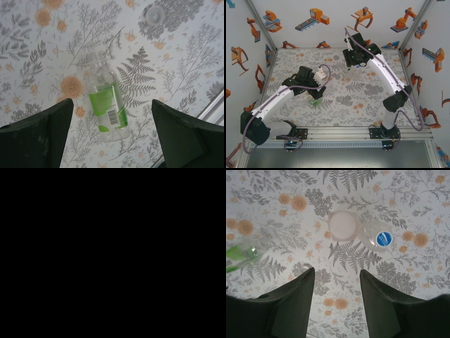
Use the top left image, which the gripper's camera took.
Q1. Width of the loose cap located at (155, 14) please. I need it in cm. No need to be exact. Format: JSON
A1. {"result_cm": 3}

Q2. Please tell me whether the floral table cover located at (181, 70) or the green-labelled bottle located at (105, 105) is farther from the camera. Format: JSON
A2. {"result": "floral table cover"}

